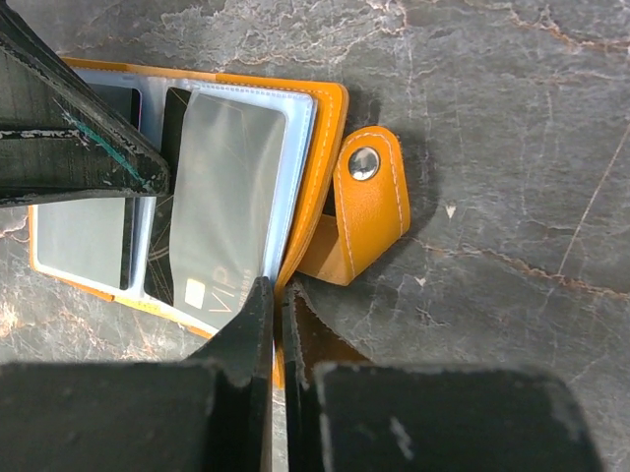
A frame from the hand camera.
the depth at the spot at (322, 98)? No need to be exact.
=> 131 mm.
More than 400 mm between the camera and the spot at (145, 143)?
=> No.
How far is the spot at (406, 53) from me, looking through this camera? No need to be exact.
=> 129 mm.
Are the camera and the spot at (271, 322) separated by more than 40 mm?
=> Yes.
